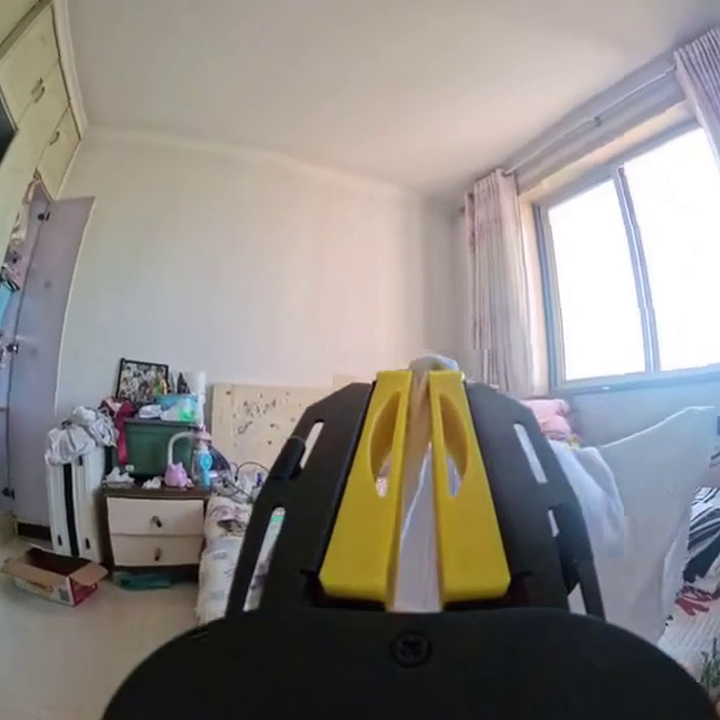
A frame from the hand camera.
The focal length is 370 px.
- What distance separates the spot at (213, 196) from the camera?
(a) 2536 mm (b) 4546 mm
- (a)
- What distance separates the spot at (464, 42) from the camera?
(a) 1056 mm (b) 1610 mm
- (b)
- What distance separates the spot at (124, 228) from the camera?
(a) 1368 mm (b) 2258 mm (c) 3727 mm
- (b)
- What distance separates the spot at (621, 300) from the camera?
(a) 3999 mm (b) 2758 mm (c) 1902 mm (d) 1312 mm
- (c)
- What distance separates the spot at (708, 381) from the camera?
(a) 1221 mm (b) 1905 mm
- (a)
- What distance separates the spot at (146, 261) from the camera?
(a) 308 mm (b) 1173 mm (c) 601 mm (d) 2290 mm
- (d)
